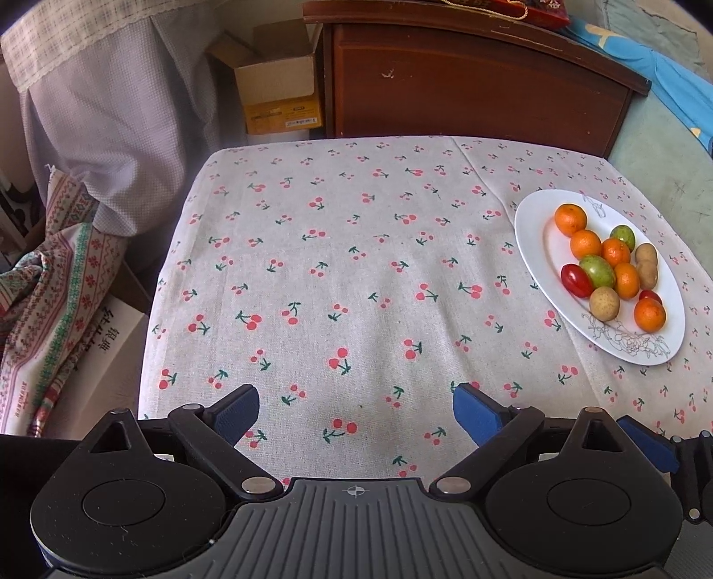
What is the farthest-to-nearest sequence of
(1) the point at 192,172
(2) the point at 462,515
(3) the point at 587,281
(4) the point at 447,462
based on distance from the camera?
(1) the point at 192,172
(3) the point at 587,281
(4) the point at 447,462
(2) the point at 462,515

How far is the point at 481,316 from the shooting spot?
218 millimetres

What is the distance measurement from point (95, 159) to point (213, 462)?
1.598ft

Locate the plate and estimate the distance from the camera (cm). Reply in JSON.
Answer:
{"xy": [539, 232], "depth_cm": 25.7}

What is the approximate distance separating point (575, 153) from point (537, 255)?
29.5 cm

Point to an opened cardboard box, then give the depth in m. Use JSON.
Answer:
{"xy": [272, 85], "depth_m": 0.413}

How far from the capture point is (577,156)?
37.0 cm

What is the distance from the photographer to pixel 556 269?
237 mm

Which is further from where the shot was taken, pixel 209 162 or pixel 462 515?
pixel 209 162

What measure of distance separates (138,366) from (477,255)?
411 mm

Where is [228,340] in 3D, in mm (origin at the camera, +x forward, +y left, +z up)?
(202, 82, -21)

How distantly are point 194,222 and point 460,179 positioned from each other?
0.258 meters

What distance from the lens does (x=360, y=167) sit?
1.029 feet

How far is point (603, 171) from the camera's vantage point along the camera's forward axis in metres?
0.358

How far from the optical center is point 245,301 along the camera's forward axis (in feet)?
0.720

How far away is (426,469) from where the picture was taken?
0.527ft

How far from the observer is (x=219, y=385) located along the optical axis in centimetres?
18.4

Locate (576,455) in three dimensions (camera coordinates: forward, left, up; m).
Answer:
(0.060, -0.052, -0.035)

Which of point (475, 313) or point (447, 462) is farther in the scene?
point (475, 313)
